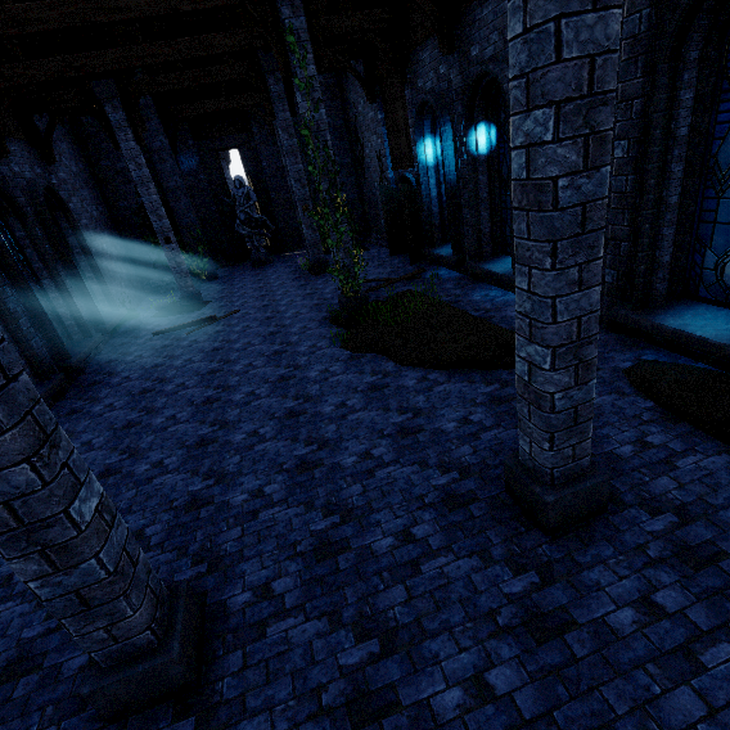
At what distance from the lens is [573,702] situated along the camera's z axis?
273 cm

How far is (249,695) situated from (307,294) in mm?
11773

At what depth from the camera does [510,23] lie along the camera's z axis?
2.63 meters

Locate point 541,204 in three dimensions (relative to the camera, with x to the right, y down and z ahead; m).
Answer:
(1.20, -1.09, 2.81)

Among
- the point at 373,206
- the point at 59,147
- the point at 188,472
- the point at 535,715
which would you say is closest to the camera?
the point at 535,715

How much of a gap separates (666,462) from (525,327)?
2.63 meters

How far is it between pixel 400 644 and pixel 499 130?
33.6ft

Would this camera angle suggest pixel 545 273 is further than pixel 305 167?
No

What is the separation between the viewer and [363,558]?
4.11 metres

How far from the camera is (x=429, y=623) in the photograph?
3.40 metres

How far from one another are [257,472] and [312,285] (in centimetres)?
1006

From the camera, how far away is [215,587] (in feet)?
13.6

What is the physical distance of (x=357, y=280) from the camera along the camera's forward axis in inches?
417

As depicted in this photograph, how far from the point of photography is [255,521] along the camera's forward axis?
4884 millimetres

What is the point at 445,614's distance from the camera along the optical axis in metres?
3.44

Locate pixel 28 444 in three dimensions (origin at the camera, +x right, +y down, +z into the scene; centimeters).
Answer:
(-197, 47, 242)

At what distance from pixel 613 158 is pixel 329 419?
597 centimetres

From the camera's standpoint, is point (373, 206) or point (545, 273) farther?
point (373, 206)

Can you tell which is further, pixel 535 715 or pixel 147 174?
pixel 147 174

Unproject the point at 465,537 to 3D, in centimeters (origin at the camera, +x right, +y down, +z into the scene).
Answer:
(102, 174, 408)

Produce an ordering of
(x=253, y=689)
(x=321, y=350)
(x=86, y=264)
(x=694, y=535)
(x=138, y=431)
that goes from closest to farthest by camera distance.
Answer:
(x=253, y=689) < (x=694, y=535) < (x=138, y=431) < (x=321, y=350) < (x=86, y=264)

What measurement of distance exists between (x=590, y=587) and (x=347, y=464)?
120 inches

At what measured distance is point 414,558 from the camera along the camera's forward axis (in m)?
3.99
